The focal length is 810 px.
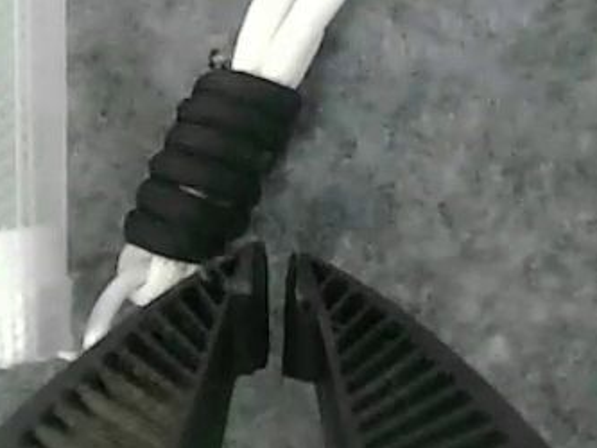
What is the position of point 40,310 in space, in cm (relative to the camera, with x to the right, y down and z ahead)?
(-4.1, 1.3, 13.2)

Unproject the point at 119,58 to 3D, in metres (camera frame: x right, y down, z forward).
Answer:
(-0.031, -0.029, 0.139)

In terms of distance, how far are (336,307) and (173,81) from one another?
51 mm

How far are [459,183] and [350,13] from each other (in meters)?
0.036

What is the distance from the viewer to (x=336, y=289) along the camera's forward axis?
120 mm

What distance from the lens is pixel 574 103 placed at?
0.459 feet

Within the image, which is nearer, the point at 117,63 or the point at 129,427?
the point at 129,427

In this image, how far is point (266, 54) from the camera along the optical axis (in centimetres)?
13.2

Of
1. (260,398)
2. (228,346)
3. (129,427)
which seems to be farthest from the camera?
(260,398)

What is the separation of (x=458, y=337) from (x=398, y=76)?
46mm

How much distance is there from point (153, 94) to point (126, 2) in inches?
0.66

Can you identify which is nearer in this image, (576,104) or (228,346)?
(228,346)

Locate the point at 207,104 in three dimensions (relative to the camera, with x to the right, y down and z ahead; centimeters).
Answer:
(-1.5, -1.9, 12.8)

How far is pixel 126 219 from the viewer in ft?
0.441

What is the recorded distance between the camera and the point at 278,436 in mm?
139

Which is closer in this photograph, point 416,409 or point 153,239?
point 416,409

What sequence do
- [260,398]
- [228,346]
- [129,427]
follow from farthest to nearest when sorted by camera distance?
[260,398], [228,346], [129,427]

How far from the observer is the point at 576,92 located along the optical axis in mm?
140

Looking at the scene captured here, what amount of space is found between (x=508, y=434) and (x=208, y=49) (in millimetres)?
82

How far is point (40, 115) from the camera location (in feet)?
0.454

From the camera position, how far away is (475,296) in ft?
0.457

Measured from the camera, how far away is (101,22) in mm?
139

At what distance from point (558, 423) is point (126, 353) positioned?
7.7 cm
